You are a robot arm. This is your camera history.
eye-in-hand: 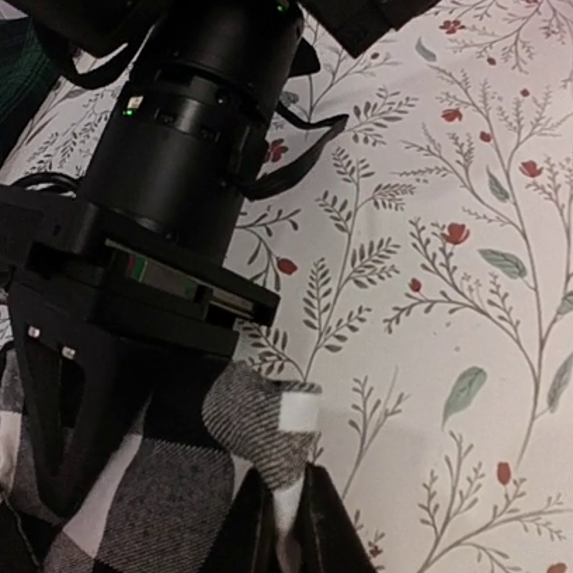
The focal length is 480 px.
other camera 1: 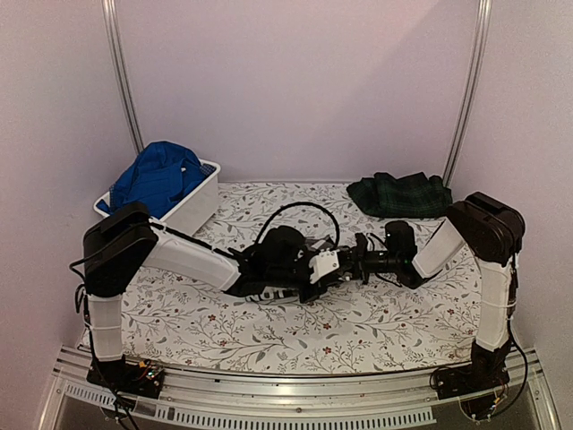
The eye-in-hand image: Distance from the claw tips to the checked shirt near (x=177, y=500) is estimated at 3.9 centimetres.
